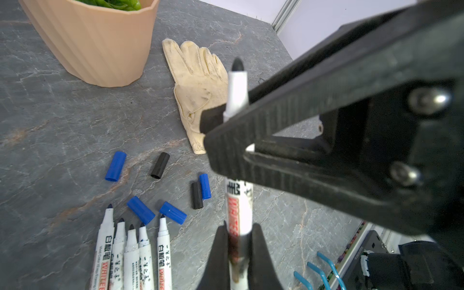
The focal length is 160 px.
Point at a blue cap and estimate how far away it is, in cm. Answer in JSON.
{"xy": [145, 214], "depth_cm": 19.6}
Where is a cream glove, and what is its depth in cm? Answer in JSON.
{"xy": [199, 73], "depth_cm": 34.0}
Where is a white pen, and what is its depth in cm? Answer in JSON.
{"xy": [100, 269], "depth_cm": 15.9}
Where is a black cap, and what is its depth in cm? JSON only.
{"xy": [157, 173], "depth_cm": 21.9}
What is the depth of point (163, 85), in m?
0.30
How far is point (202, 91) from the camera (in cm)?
32.2
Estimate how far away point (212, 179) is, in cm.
26.6
